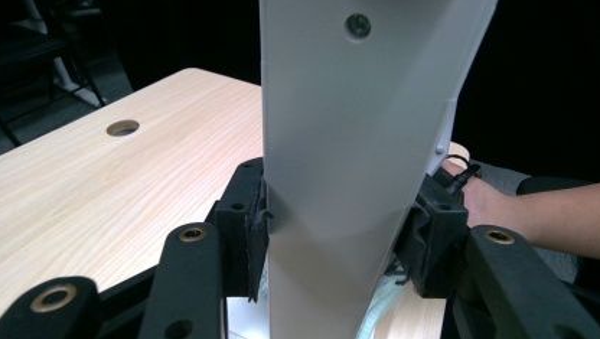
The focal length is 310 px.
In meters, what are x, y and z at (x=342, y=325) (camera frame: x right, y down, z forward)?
(0.019, 0.069, 0.138)

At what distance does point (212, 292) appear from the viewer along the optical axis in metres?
0.054

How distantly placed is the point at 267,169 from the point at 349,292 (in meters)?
0.061

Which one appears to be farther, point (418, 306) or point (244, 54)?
point (244, 54)

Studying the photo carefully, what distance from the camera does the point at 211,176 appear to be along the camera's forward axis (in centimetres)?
43.1

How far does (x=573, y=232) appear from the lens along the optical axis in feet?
1.025

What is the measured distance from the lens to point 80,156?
450mm

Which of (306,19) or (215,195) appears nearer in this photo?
(306,19)

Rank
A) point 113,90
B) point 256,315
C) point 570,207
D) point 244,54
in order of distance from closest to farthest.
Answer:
1. point 256,315
2. point 570,207
3. point 244,54
4. point 113,90

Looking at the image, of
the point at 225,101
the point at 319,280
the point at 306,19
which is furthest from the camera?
the point at 225,101

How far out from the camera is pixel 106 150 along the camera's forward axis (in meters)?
0.462

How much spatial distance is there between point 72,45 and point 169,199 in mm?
1444

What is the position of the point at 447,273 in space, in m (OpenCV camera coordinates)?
(0.038, 0.026, 0.079)

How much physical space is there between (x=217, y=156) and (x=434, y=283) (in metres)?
0.417

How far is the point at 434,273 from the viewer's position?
8.0cm

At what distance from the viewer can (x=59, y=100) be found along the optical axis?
171.3cm

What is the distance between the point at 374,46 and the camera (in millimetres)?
63

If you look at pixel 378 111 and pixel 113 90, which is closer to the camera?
pixel 378 111

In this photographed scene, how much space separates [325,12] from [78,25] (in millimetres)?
2562

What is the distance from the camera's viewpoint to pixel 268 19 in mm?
64

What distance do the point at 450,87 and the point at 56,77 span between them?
2264mm

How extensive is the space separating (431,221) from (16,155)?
57.4 centimetres

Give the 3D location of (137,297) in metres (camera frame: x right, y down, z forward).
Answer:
(-0.035, 0.027, 0.067)
